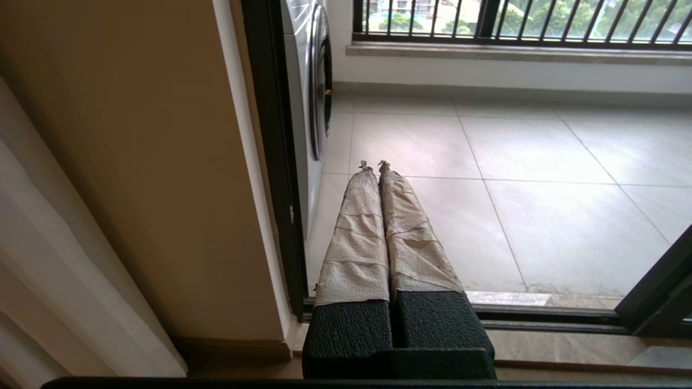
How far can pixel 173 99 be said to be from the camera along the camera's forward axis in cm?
46.1

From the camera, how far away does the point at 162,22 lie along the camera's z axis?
15.56 inches

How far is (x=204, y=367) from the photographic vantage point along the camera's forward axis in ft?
3.11

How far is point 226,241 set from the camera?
2.169 ft

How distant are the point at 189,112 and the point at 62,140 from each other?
0.685 ft

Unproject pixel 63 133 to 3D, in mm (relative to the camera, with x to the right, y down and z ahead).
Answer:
(-405, -93, 503)

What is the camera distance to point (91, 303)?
60.6cm

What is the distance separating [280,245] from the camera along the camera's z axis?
31.32 inches

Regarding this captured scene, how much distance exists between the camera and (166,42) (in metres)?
0.41

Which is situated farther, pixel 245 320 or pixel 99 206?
pixel 245 320

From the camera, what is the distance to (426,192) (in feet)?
4.67

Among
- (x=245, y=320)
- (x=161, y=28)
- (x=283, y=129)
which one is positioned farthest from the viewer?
(x=245, y=320)

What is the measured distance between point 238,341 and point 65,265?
50.1 cm

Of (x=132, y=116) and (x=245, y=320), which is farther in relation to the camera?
(x=245, y=320)

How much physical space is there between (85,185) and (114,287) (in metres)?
0.20

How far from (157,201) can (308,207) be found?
55.0 cm

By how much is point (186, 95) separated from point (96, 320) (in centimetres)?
45.6

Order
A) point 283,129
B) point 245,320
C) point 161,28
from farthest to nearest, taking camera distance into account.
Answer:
point 245,320 > point 283,129 > point 161,28

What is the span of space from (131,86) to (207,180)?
0.17 metres

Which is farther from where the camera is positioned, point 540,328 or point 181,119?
point 540,328

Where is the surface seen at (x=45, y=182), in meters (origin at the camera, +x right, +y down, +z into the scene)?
(-0.412, -0.021, 0.481)

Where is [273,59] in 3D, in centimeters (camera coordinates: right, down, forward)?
(-10.3, -20.0, 50.5)

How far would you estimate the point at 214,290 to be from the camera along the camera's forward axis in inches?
30.74
